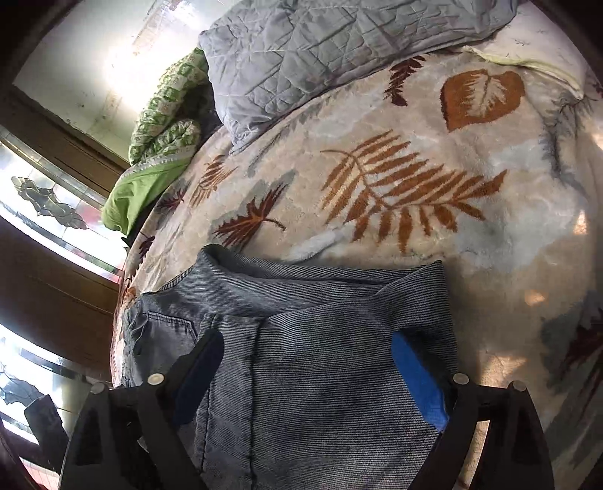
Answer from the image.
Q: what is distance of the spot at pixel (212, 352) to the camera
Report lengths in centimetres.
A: 9.4 cm
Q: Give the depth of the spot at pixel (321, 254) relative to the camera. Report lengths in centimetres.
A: 17.3 cm
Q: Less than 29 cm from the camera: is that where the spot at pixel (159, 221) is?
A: No
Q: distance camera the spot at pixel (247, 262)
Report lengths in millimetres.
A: 200 mm
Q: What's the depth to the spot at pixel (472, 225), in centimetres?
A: 11.3 cm
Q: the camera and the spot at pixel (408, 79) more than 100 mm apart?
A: Yes
